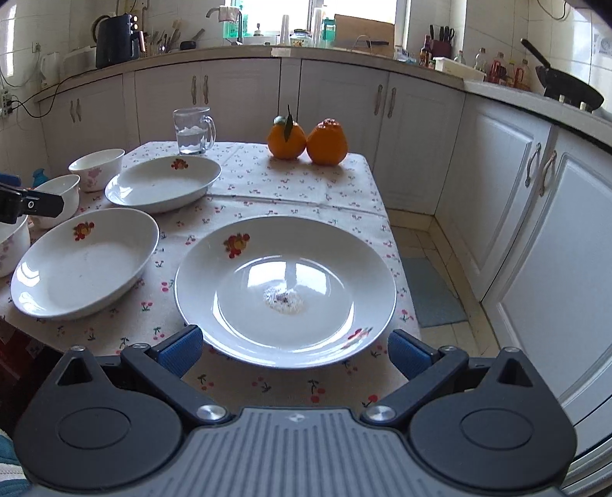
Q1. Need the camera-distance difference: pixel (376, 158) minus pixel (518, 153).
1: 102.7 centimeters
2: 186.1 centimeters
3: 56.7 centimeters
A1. 3

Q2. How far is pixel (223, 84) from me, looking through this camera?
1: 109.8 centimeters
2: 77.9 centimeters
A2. 1

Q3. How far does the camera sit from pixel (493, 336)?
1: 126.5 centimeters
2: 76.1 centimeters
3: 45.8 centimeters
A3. 2

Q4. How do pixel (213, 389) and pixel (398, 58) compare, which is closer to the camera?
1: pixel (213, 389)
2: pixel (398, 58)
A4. 1

